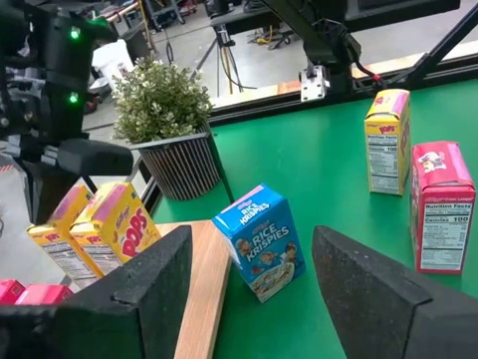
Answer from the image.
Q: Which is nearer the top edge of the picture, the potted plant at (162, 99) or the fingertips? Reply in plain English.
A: The potted plant at (162, 99) is closer to the top edge than the fingertips.
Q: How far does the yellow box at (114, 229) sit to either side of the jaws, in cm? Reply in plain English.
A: I need to move sideways to line up with the yellow box at (114, 229), and the move is 12.4 centimeters left.
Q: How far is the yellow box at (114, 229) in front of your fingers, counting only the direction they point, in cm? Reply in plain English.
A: The gripper's remaining advance to be level with the yellow box at (114, 229) is 19.8 centimeters.
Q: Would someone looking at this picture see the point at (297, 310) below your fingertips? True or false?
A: True.
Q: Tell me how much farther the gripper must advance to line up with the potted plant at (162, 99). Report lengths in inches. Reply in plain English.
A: The remaining forward travel before the fingers are even with the potted plant at (162, 99) is 15.9 inches.
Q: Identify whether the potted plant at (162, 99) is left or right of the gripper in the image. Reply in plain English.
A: To grasp the potted plant at (162, 99), the jaws have to slide left.
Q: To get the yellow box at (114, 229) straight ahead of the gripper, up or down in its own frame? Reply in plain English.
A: In the tool frame, pointing straight at the yellow box at (114, 229) requires the gripper to move down.
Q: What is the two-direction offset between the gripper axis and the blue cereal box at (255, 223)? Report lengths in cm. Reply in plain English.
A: The sideways and vertical offset from the gripper's axis to the blue cereal box at (255, 223) is 2.1 centimeters right and 9.3 centimeters down.
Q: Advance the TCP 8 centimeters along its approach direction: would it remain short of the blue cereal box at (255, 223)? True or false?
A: True
